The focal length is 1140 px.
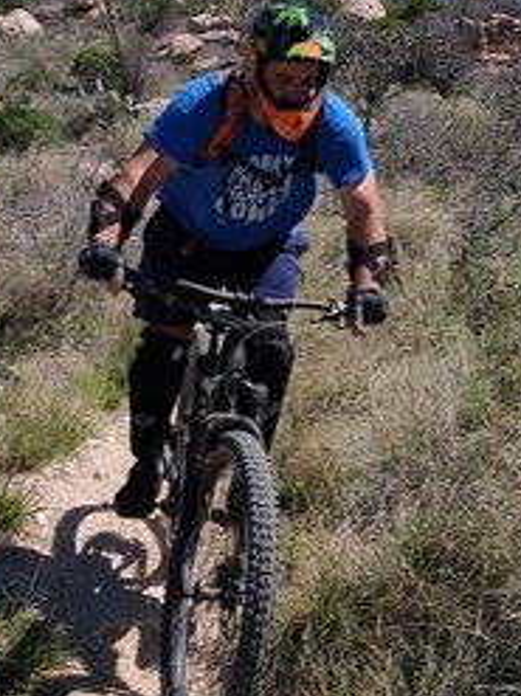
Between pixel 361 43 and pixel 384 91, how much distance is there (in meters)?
0.78

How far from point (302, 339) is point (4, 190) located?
11.4 ft

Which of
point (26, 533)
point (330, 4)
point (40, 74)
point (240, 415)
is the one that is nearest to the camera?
point (240, 415)

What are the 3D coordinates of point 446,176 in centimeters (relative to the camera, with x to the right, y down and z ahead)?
(160, -148, 965)

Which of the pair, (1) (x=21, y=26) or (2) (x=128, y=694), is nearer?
(2) (x=128, y=694)

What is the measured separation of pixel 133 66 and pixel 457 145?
523 cm

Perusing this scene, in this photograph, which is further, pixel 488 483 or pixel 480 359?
pixel 480 359

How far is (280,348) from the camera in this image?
3771 mm

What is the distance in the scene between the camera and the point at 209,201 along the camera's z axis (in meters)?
3.77

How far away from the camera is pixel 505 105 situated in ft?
32.6

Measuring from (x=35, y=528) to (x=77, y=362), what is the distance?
1.68 m

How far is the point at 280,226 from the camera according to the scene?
388cm

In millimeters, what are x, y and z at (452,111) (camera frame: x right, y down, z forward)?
(1989, -2460, 11616)

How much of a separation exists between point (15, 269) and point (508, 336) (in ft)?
9.31

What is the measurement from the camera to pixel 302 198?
3.85m

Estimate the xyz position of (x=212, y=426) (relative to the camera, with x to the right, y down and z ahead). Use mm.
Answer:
(-145, 237, 3574)

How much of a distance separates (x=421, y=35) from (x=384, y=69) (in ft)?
8.35

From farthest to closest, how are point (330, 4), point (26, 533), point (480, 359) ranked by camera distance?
point (330, 4) → point (480, 359) → point (26, 533)

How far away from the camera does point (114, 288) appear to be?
3464 mm

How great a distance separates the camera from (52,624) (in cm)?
393

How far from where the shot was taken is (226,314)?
11.7ft

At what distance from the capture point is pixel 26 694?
3632 millimetres

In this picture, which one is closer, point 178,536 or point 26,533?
point 178,536
